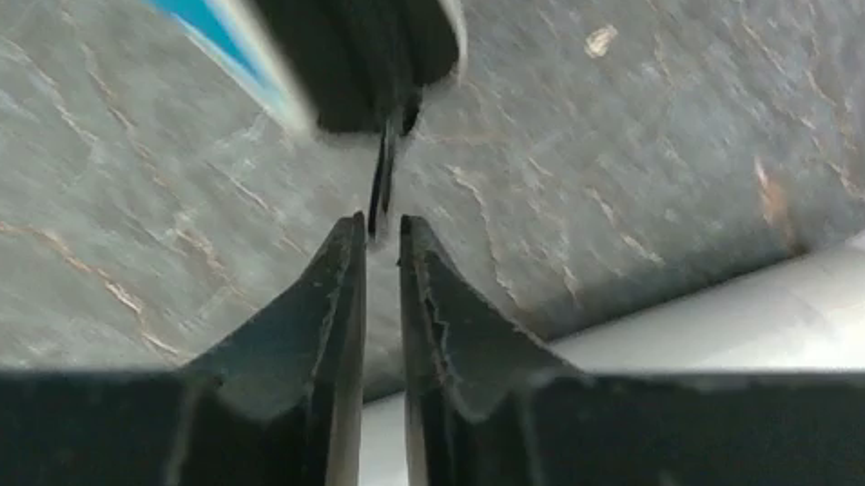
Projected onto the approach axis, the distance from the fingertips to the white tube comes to 4.3 cm.
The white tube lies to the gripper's right.
